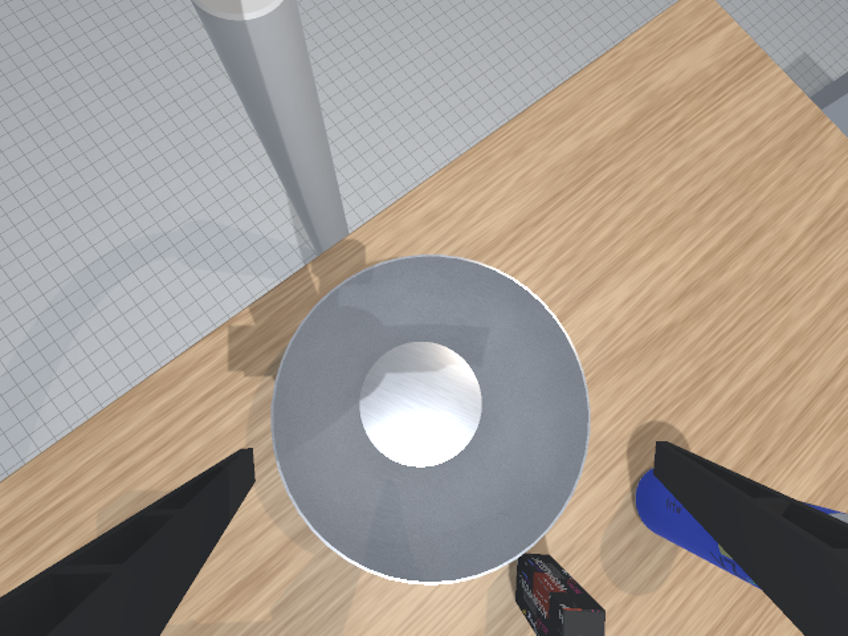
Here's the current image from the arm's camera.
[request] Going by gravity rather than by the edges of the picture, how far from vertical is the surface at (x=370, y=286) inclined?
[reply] 16 deg
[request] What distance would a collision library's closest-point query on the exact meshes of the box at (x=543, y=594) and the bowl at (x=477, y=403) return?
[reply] 4.6cm
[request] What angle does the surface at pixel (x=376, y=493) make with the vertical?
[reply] 29 deg
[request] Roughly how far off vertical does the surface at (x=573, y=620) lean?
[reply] 90 deg
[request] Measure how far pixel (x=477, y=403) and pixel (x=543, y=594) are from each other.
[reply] 12.8cm
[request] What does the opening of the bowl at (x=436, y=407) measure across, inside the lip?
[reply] 17.5cm
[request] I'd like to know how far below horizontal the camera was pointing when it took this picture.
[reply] 78 deg
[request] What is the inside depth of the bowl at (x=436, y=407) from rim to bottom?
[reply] 9.1cm
